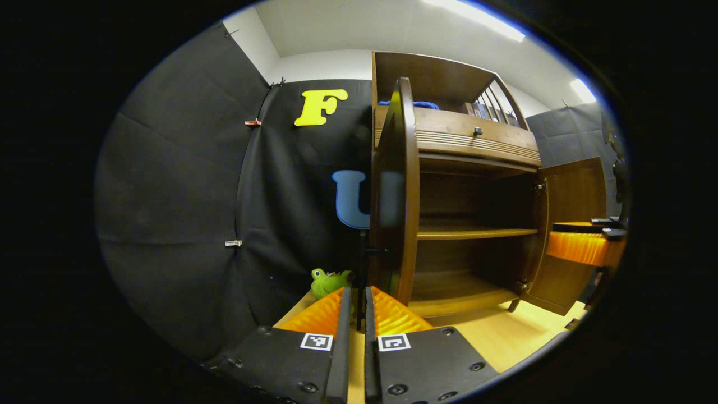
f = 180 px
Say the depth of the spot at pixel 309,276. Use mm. Approx. 848 millimeters.
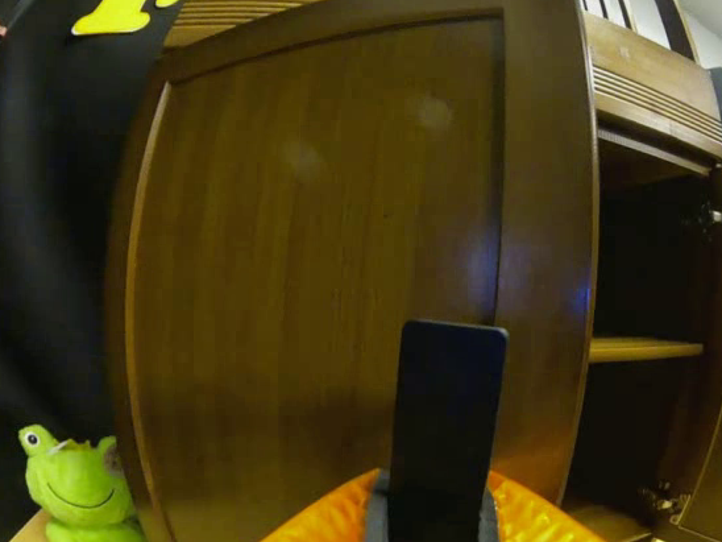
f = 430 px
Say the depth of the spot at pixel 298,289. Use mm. Approx. 181 millimeters.
